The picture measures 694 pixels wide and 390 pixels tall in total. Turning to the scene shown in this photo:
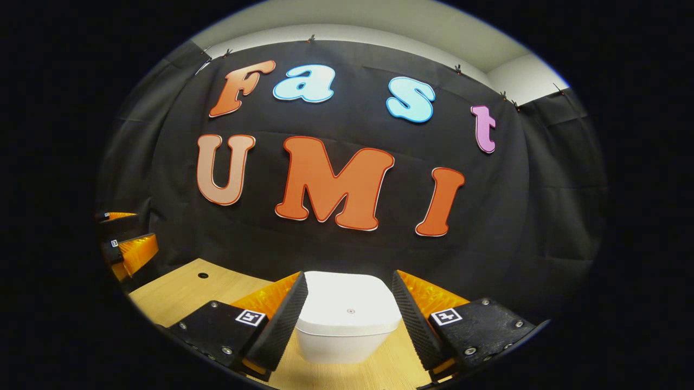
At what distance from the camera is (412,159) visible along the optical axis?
558 mm

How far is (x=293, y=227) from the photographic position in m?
0.579

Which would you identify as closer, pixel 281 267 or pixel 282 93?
pixel 282 93

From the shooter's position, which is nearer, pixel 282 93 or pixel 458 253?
pixel 282 93

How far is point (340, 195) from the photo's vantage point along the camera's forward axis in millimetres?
563

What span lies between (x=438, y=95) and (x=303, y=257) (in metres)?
0.931

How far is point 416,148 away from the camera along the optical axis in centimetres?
55.5

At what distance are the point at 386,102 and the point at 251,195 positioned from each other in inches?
24.35

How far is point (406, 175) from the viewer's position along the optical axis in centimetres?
56.5

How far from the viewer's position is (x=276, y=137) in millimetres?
525

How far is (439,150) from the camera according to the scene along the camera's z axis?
56.0cm

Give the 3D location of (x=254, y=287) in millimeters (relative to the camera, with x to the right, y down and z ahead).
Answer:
(-384, 409, 543)

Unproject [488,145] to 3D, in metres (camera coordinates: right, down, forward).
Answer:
(0.648, -0.284, 0.569)

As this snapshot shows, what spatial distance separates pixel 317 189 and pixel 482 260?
88.3 cm

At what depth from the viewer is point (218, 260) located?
59.9cm

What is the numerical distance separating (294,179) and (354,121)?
0.991 ft
